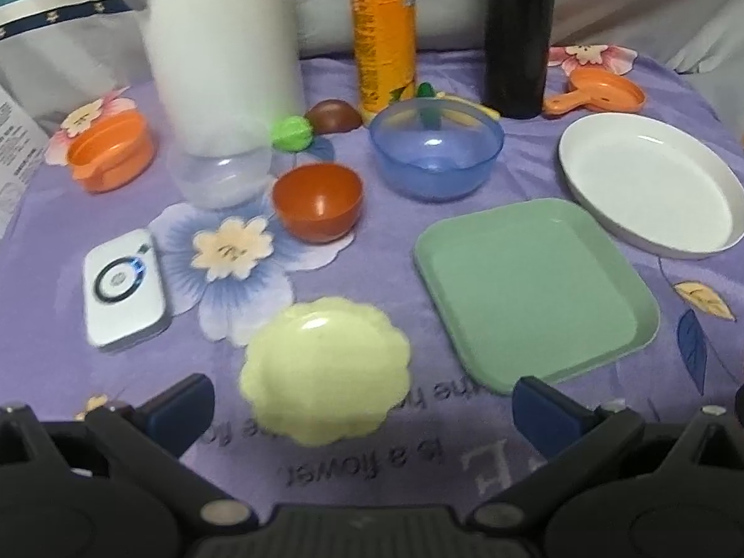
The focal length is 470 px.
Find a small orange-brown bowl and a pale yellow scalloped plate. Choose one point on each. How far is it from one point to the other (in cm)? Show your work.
Small orange-brown bowl: pixel (318, 202), depth ≈ 33.3 cm
Pale yellow scalloped plate: pixel (325, 372), depth ≈ 25.4 cm
Gap in the image plane ≈ 10.5 cm
Depth gap = 33.3 − 25.4 = 7.9 cm
Distance = √(gap in the image plane² + depth gap²) = √(10.5² + 7.9²) = 13.1 cm
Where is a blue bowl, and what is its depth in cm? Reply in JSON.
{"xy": [435, 149], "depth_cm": 38.6}
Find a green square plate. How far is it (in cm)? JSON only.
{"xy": [536, 290], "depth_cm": 28.4}
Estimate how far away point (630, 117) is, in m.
0.385
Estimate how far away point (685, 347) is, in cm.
24.0
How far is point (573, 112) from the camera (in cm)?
41.6
